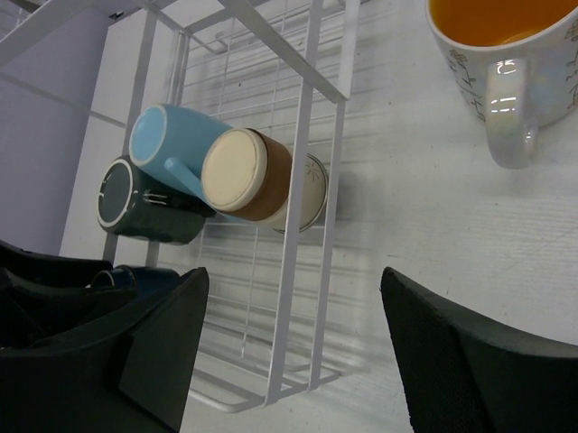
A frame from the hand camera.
Gust hitting the light blue cup on its centre-facing side: would it move right or left in the photo?
Left

Sweeping upward from the bottom border of the picture, would the mug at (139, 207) be reached after the light blue cup?
No

